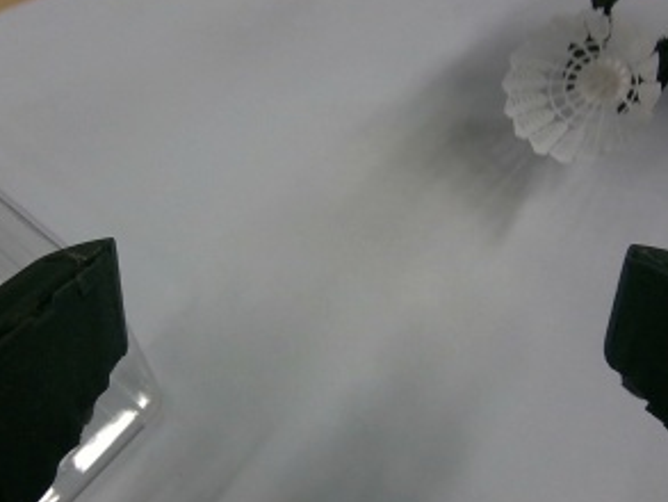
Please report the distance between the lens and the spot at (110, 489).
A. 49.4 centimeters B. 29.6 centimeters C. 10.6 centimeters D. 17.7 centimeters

D. 17.7 centimeters

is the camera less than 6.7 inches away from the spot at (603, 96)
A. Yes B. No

B. No

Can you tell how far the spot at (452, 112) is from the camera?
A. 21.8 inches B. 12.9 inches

B. 12.9 inches

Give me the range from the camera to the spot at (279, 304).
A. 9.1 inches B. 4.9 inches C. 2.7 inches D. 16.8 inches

A. 9.1 inches

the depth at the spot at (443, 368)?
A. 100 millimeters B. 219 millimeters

B. 219 millimeters

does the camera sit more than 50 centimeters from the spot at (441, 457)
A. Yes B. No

B. No

